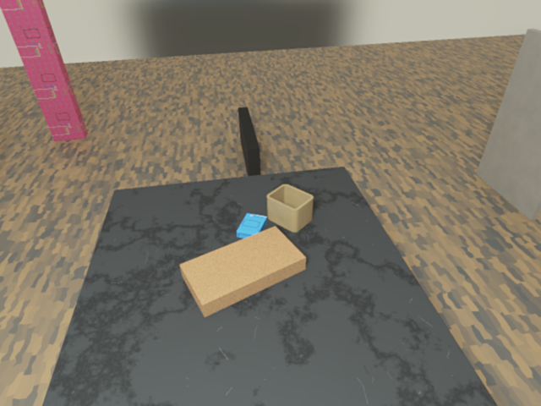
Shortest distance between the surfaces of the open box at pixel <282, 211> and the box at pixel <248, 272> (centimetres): 3.4
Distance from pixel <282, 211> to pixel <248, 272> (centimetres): 16.4
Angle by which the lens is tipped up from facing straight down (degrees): 54
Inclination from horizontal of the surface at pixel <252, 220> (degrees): 0
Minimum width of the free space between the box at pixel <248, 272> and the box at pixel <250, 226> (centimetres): 1.0
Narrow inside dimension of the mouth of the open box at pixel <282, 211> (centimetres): 5.3
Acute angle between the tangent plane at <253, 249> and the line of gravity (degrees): 90
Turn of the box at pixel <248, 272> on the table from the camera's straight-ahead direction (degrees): 60
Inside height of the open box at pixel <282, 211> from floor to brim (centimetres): 5.0
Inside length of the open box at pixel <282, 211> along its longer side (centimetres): 6.8
